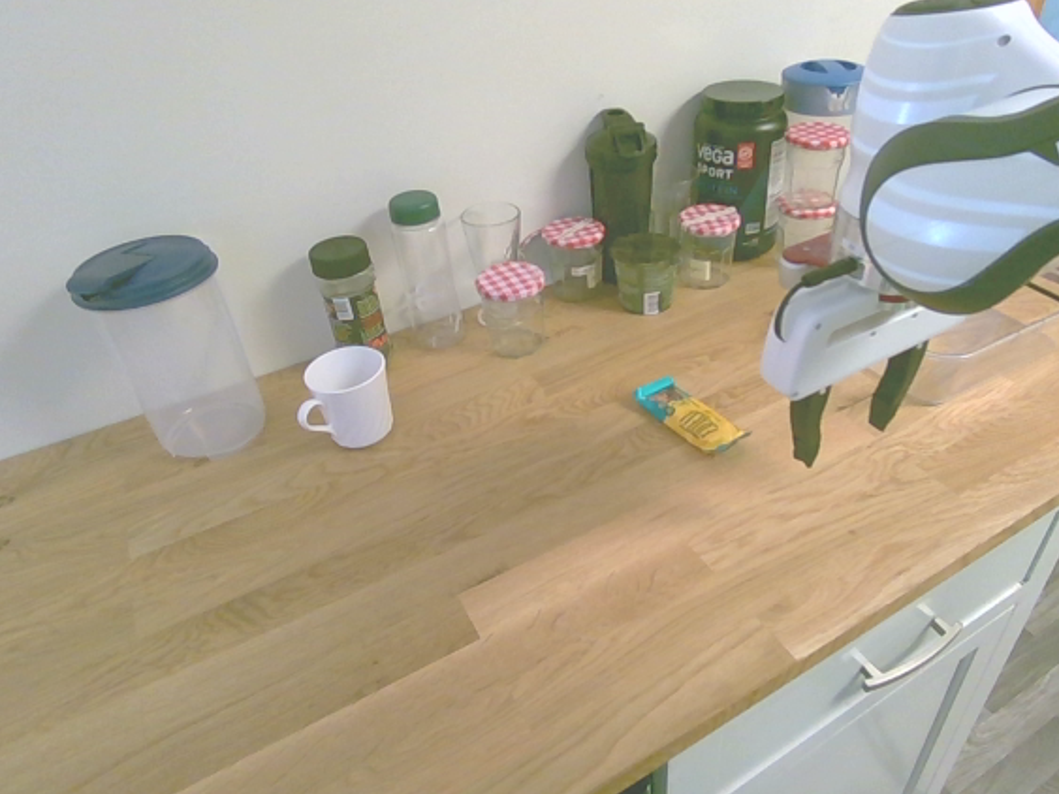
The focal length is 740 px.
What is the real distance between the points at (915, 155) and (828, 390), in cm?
24.0
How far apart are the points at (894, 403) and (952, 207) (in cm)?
31.6
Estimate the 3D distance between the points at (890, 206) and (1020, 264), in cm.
6.6
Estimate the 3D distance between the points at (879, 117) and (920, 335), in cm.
19.8
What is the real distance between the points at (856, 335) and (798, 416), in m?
0.091
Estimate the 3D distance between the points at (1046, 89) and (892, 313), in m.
0.190
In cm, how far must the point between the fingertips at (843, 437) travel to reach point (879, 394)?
4.9
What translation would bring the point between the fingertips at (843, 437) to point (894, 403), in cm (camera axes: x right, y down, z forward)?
4.0, -3.0, -1.0
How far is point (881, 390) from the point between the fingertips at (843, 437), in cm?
5.2
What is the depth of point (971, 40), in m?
0.410
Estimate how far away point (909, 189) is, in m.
0.364
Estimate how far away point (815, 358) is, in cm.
52.6
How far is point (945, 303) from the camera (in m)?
0.386
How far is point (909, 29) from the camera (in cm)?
42.7
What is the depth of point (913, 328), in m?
0.569
